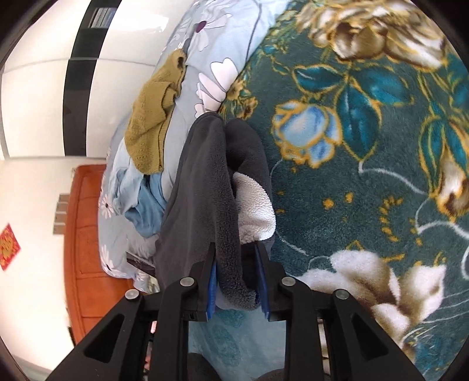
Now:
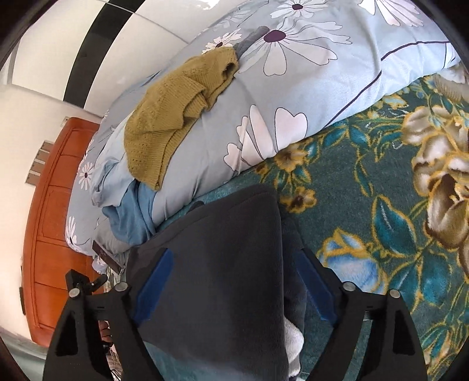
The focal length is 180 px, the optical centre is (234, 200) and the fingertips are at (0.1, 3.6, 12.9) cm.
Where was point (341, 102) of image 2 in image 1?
[246, 37]
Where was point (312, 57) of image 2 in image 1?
[220, 24]
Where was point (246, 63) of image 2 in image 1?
[190, 52]
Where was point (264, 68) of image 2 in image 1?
[199, 48]
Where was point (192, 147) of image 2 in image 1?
[175, 125]
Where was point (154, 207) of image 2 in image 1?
[162, 187]
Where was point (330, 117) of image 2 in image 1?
[245, 50]
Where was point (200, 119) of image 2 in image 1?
[175, 104]
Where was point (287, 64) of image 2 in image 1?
[209, 37]
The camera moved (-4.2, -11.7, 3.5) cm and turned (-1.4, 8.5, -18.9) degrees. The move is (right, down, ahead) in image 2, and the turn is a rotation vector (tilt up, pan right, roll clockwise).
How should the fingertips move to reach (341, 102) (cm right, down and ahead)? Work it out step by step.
Match in image 1: (246, 37)
Lens distortion: noticeable, but triangulation still works here
With the camera's turn undone = (246, 37) rotated by (1.4, -8.5, 18.9) degrees = (273, 41)
Disparity in x = 273 - 341 = -68 px
Pixels from centre = 273 - 234 = 39 px
Depth = (focal length * move right - pixels from centre * move ahead) / disparity = (180 * (-4.2) - 39 * 3.5) / (-68) = (-756 - 136.5) / (-68) = -892.5 / (-68) = 13.1 cm
Right of the camera: about 10.3 cm
Down from the camera: about -9.5 cm
From the fingertips = (right, down, depth) - fingertips = (10.3, -9.5, 13.1) - (0.1, 3.6, 12.9) = (10.2, -13.1, 0.2) cm
Would the fingertips close on that exact spot? no
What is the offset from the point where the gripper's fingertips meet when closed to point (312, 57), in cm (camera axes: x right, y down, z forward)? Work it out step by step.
Match in image 1: (220, 24)
Lens distortion: noticeable, but triangulation still works here
With the camera's turn undone = (220, 24) rotated by (1.4, -8.5, 18.9) degrees = (253, 16)
Disparity in x = 253 - 312 = -59 px
Pixels from centre = 253 - 234 = 19 px
Depth = (focal length * move right - pixels from centre * move ahead) / disparity = (180 * (-4.2) - 19 * 3.5) / (-59) = (-756 - 66.5) / (-59) = -822.5 / (-59) = 13.9 cm
Right of the camera: about 8.8 cm
Down from the camera: about -16.1 cm
From the fingertips = (right, down, depth) - fingertips = (8.8, -16.1, 13.9) - (0.1, 3.6, 12.9) = (8.7, -19.7, 1.0) cm
Would the fingertips close on that exact spot? no
